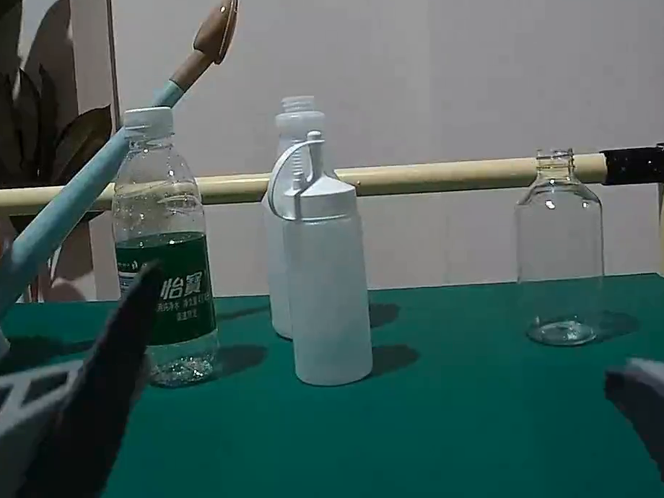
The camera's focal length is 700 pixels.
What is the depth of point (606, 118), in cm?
147.0
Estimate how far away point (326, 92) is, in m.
1.69
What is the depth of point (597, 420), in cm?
36.8
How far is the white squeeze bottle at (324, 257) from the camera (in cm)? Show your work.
Physical size ~ 5.0 cm
Edge pixels: (286, 263), (364, 252)
Size in pixels = sqrt((364 - 286)**2 + (263 - 252)**2) = 79 px
Distance = focal length * physical size / size in pixels = 700 * 5.0 / 79 = 44.3 cm
